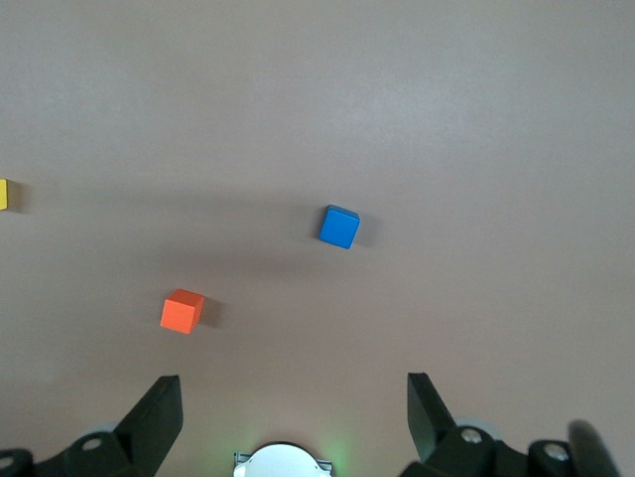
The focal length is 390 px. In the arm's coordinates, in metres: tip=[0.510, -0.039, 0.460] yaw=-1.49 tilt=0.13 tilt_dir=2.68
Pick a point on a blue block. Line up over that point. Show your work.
Blue block: pixel (340, 226)
Going straight down, the gripper lands at: (328, 217)
Gap right in the image ~ 0.019 m
Gap up in the image ~ -0.013 m
Image right, in the arm's axes = (cos(yaw), sin(yaw)) = (cos(-1.49), sin(-1.49)) = (0.081, -0.997)
Image up, in the arm's axes = (-sin(yaw), cos(yaw)) = (0.997, 0.081)
Move = gap right * image right + gap up * image up = 0.019 * (0.081, -0.997) + (-0.013) * (0.997, 0.081) = (-0.011, -0.020) m
Goal = tip + move = (0.510, -0.039) + (-0.011, -0.020) = (0.499, -0.059) m
Distance to move = sqrt((-0.011)**2 + (-0.020)**2) = 0.023 m
Already lined up (within 0.02 m)? 0.023 >= 0.02, so no
